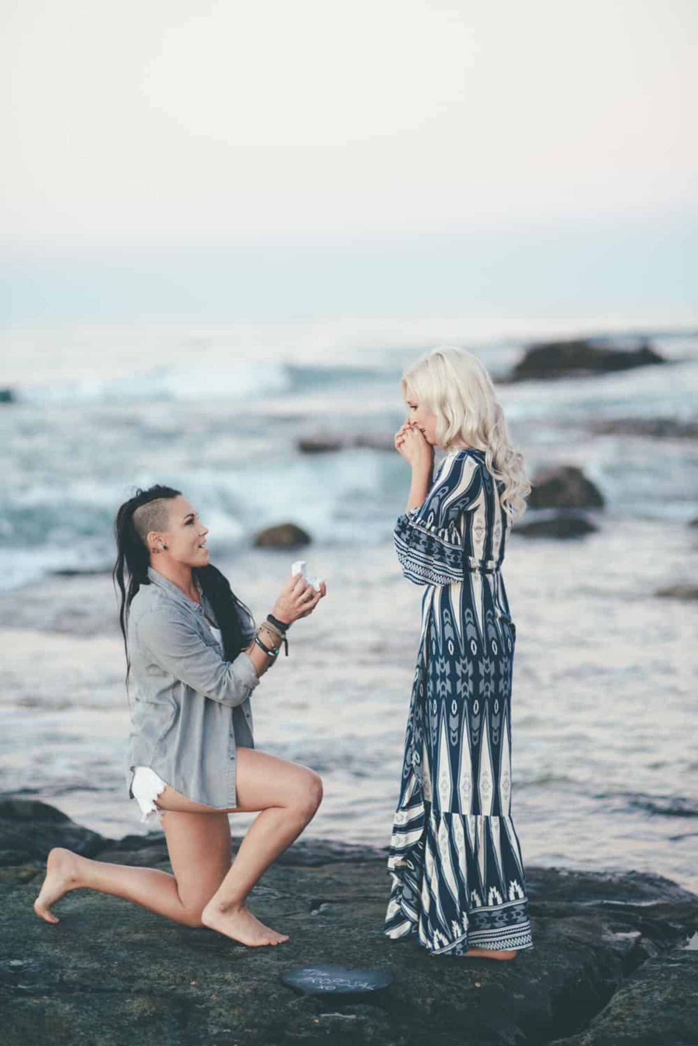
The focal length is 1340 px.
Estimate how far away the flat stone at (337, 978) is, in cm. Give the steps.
Edge pixels: (282, 980), (391, 980)
Real size ≈ 31.4 cm
Apparent size = 391 - 282 = 109 px
Distance = focal length · real size / apparent size = 1340 · 31.4 / 109 = 386.0 cm
